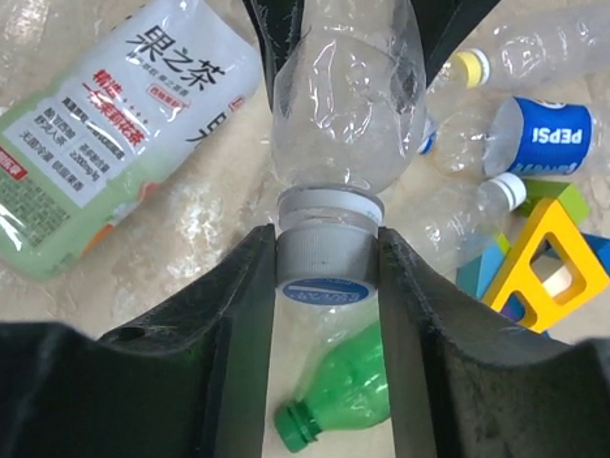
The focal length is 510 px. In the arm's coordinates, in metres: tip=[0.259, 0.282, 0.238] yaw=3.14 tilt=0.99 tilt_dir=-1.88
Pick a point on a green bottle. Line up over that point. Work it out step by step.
Green bottle: pixel (346, 398)
Spot straight below the gripper: (327, 240)
Error right in the picture ≈ 0.096 m
Error up in the picture ≈ -0.123 m
Picture right, in the arm's axes = (cos(yaw), sin(yaw)) = (cos(3.14), sin(3.14)) = (-1.000, 0.002)
Picture up, in the arm's axes = (-sin(yaw), cos(yaw)) = (-0.002, -1.000)
Move = error right × picture right + error up × picture up = 0.096 × (-1.000, 0.002) + (-0.123) × (-0.002, -1.000) = (-0.096, 0.123) m
Goal = tip + move = (0.259, 0.282) + (-0.096, 0.123) = (0.163, 0.405) m
Distance to move = √((-0.096)² + 0.123²) = 0.156 m
Lined up before the move (within 0.02 m)? 0.156 ≥ 0.02, so no
